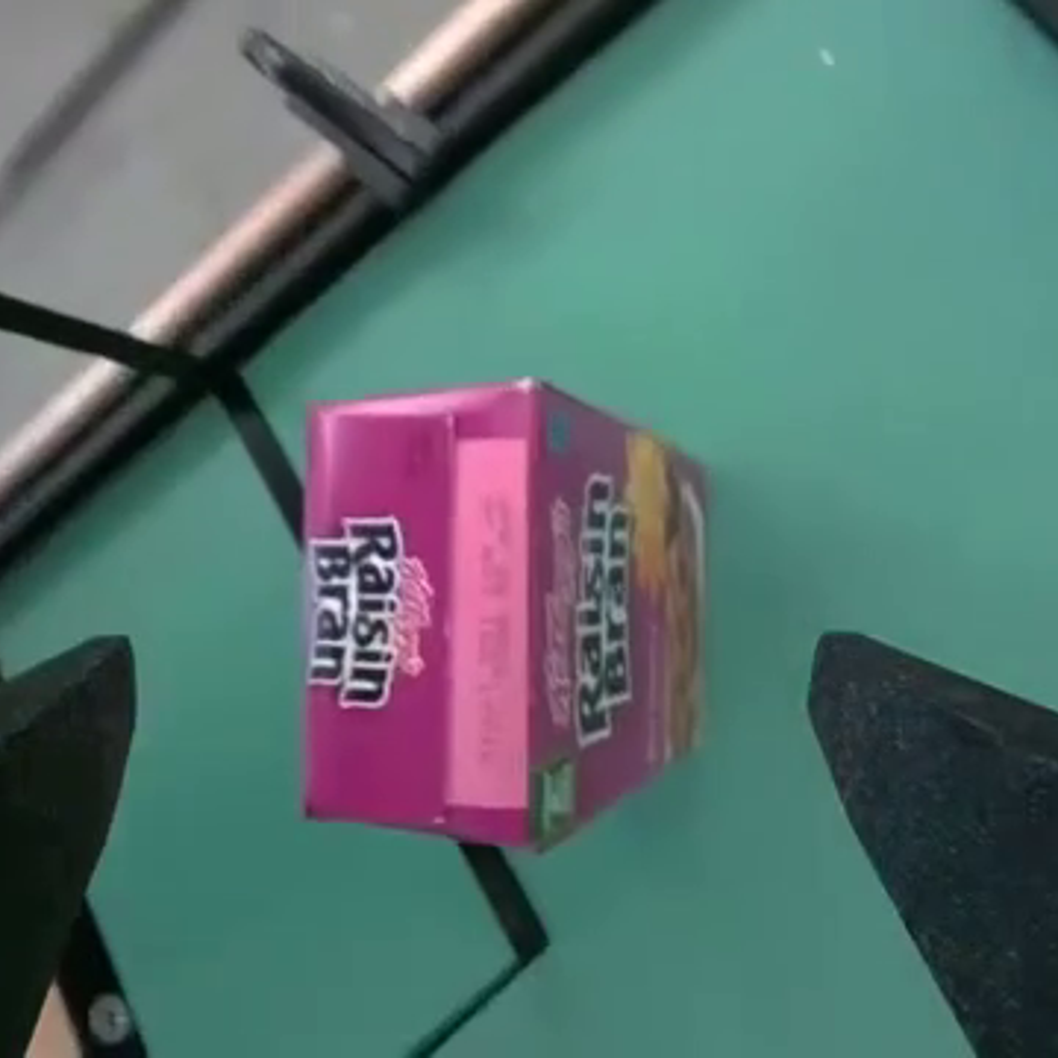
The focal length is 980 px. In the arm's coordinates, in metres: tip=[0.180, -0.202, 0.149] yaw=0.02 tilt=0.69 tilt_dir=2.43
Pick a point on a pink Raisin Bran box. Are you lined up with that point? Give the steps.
Pink Raisin Bran box: at (486, 609)
Going straight down, the gripper lands at: (807, 635)
Error right in the picture ≈ -0.019 m
Error up in the picture ≈ 0.008 m
Picture right, in the arm's axes = (cos(yaw), sin(yaw)) = (cos(0.02), sin(0.02)) = (1.000, 0.020)
Picture up, in the arm's axes = (-sin(yaw), cos(yaw)) = (-0.020, 1.000)
Move = error right · picture right + error up · picture up = -0.019 · (1.000, 0.020) + 0.008 · (-0.020, 1.000) = (-0.019, 0.008) m
Goal = tip + move = (0.180, -0.202) + (-0.019, 0.008) = (0.161, -0.194) m
Distance to move = √((-0.019)² + 0.008²) = 0.021 m
Lined up (within 0.02 m)? 0.021 ≥ 0.02, so no
